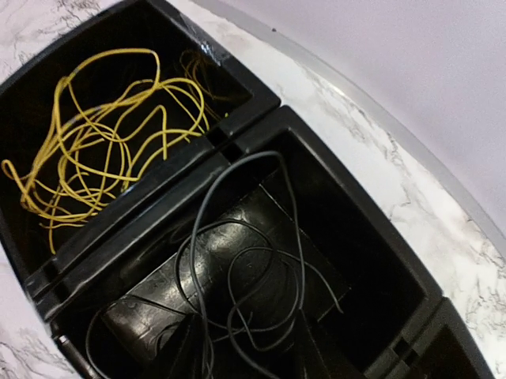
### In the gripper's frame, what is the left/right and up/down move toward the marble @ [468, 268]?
right: 206mm, down: 62mm

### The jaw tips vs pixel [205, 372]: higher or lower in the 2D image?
higher

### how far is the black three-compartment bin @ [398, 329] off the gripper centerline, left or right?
right: 66mm

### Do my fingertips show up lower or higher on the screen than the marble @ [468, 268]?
lower

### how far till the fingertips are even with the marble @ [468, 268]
74mm

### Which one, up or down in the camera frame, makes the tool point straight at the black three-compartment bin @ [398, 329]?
down

